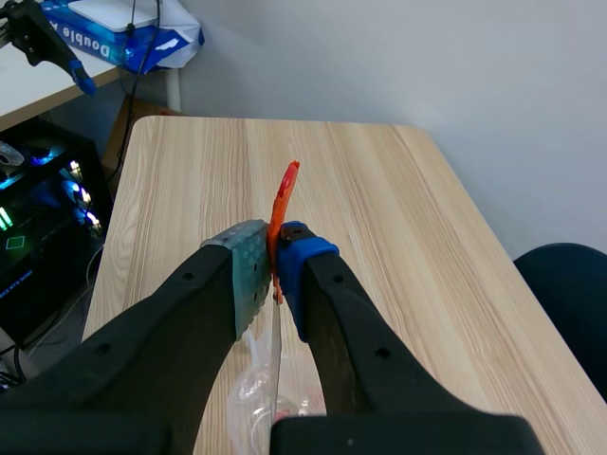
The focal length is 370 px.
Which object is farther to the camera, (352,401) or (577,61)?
(577,61)

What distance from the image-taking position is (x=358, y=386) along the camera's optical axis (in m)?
0.059

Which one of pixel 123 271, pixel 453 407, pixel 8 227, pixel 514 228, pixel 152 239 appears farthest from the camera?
pixel 8 227

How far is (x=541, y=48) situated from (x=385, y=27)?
0.898 ft

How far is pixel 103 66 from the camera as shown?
762 millimetres

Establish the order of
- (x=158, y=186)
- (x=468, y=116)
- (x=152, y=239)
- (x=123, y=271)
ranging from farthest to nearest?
(x=468, y=116) → (x=158, y=186) → (x=152, y=239) → (x=123, y=271)

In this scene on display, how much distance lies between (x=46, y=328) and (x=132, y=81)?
31.08 inches

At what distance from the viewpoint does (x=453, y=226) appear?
610 millimetres

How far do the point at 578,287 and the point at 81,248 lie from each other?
127.3 cm

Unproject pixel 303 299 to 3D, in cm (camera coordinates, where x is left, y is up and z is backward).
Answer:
(0.2, -2.1, -10.8)

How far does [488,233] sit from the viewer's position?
0.610 metres

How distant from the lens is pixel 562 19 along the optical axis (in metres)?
0.590

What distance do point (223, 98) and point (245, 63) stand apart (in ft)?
0.424

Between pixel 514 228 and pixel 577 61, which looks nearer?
pixel 577 61

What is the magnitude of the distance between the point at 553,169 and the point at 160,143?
0.750m

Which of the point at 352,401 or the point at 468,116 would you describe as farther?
the point at 468,116

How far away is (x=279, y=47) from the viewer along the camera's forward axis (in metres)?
0.818

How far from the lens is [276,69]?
0.853 metres

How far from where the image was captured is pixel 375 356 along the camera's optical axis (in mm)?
64

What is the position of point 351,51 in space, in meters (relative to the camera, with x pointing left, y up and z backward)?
(-0.086, 0.358, -0.760)

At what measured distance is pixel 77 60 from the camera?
34.1 cm

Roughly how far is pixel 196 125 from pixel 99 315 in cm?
39.9

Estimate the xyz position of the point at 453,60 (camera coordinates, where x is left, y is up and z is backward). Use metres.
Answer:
(-0.271, 0.312, -0.692)
